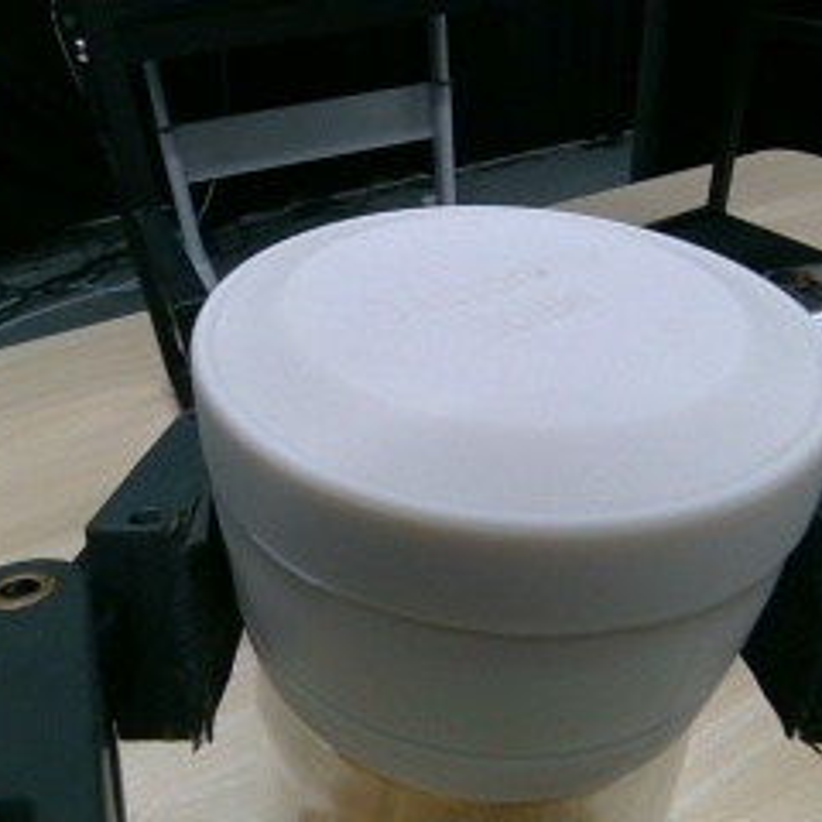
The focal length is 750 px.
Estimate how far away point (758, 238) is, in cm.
48.3
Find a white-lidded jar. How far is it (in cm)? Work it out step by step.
Pixel: (522, 402)
Opposite edges: (203, 428), (774, 571)
Span in the image = sqrt((774 - 203)**2 + (571 - 428)**2) = 589 px
Actual span ~ 4.8 cm
Depth = focal length * actual span / span in the image = 750 * 4.8 / 589 = 6.1 cm
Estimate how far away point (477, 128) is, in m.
2.388
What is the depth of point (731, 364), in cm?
6.5
